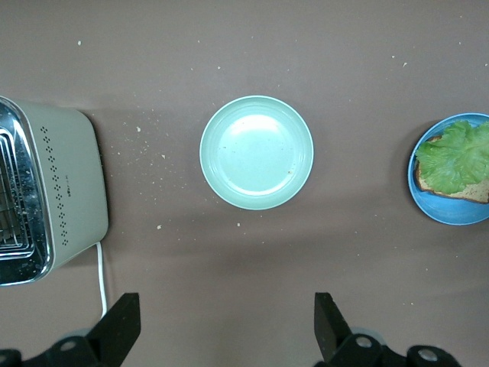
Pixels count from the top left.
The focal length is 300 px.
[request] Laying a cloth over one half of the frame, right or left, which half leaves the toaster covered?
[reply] left
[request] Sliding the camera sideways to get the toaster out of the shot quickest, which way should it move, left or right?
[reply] right
